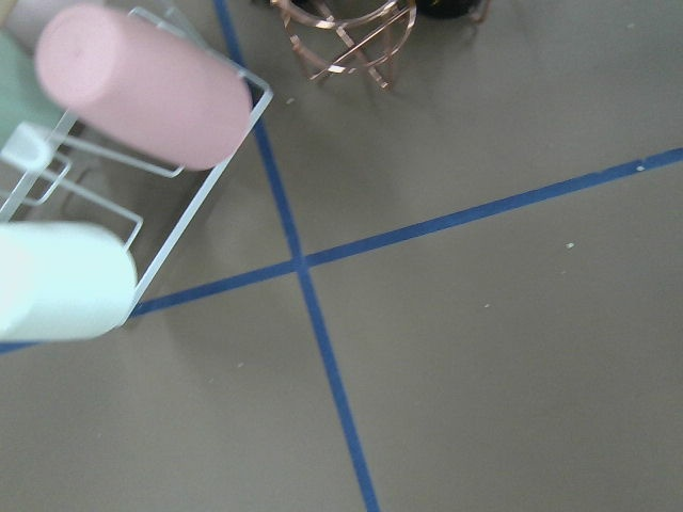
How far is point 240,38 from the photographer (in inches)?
15.68

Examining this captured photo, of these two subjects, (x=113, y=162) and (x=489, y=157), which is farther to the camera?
(x=113, y=162)

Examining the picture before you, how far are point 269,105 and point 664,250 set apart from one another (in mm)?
317

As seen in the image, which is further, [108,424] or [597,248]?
[108,424]

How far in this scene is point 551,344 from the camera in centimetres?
36.5

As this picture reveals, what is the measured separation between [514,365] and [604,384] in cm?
6.5

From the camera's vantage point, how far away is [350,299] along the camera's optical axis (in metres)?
0.380

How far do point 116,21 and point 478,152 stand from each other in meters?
0.256

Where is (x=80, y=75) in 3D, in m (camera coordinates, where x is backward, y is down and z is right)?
(-0.238, -0.088, -0.126)

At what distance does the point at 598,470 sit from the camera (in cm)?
35.8

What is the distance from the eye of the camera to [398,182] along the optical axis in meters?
0.382

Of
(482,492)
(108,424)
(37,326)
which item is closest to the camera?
(37,326)

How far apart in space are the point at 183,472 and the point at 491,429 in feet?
0.777

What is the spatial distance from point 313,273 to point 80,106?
19.6 centimetres

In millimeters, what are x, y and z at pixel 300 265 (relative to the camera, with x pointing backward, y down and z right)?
(-385, 5, -32)

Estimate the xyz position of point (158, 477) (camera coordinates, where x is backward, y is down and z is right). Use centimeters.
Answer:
(-38.5, 17.0, -14.3)

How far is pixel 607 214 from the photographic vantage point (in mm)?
367

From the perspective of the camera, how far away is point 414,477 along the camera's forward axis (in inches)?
14.51

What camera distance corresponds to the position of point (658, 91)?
368 mm

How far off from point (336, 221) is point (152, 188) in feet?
0.496

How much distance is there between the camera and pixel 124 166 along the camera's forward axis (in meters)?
0.401

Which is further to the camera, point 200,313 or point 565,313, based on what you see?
point 200,313

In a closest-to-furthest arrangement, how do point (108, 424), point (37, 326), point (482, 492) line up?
point (37, 326) < point (482, 492) < point (108, 424)
